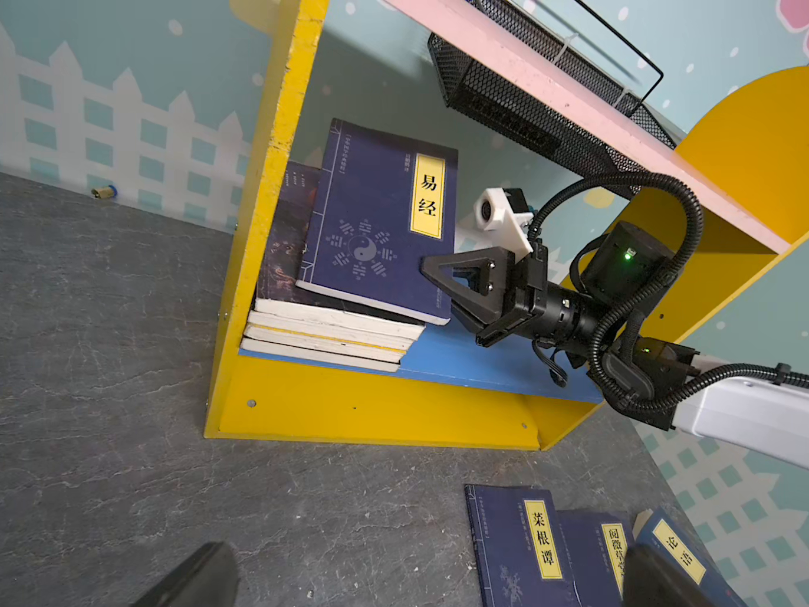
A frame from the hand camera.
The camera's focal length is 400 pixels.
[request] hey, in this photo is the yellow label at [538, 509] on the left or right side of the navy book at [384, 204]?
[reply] right
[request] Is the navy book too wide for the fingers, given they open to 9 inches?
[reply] no
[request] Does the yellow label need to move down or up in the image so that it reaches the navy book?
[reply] up
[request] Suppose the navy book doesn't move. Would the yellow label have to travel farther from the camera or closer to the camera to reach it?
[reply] closer
